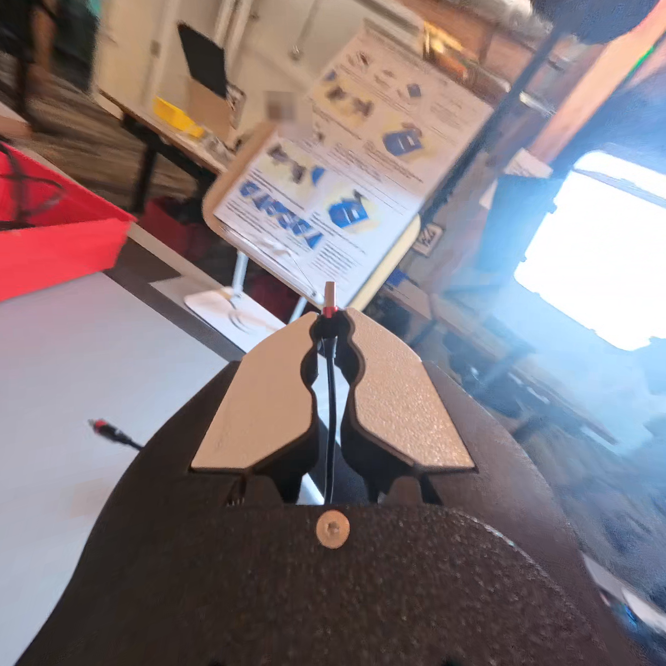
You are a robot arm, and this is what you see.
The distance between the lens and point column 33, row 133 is 240.4 cm.
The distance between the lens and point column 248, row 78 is 414.5 cm.
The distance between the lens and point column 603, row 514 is 250.4 cm.
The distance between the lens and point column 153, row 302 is 48.3 cm.
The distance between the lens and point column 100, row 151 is 289.4 cm.
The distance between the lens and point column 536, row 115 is 311.7 cm.
